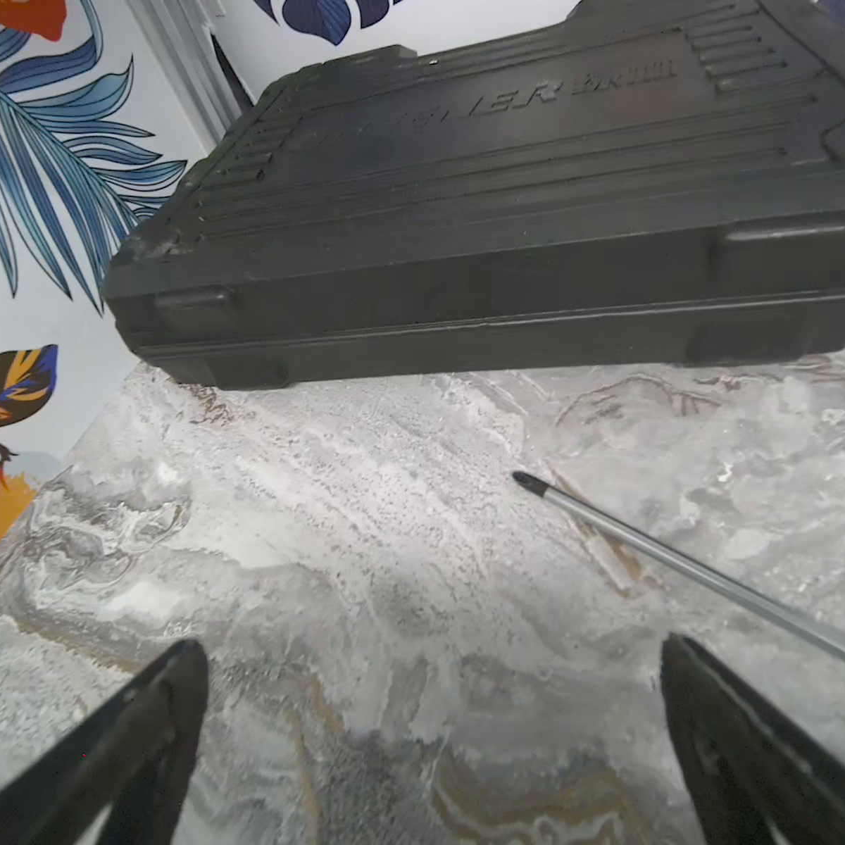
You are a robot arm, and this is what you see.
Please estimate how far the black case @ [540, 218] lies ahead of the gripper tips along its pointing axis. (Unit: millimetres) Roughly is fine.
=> 124 millimetres
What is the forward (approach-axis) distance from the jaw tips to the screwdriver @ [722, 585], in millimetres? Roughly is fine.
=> 48 millimetres
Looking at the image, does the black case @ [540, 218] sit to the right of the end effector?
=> Yes
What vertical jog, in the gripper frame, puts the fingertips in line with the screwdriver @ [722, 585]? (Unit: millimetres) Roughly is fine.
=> Down 31 millimetres
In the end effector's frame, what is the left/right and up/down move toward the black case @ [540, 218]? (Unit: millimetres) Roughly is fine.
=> Right 39 millimetres, up 65 millimetres
